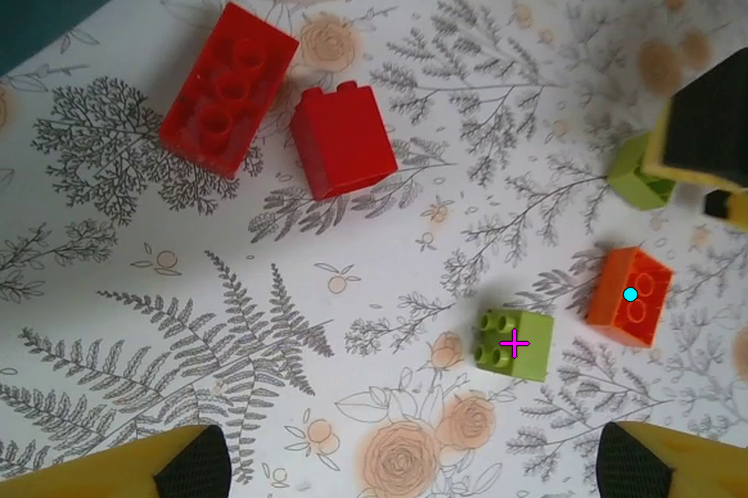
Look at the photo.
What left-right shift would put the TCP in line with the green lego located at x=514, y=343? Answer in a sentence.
To be in line with the green lego located at x=514, y=343, the fingertips should slide 0.050m to the right.
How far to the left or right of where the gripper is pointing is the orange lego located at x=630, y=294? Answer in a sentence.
The lateral shift required before the jaws line up with the orange lego located at x=630, y=294 is 0.122m to the right.
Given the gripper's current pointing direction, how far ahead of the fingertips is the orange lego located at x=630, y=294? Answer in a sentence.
To be level with the orange lego located at x=630, y=294, the gripper must still advance 0.170m.
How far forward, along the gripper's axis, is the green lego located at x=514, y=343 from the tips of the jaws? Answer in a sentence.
Measured along the approach axis, the fingertips are short of the green lego located at x=514, y=343 by 0.124m.
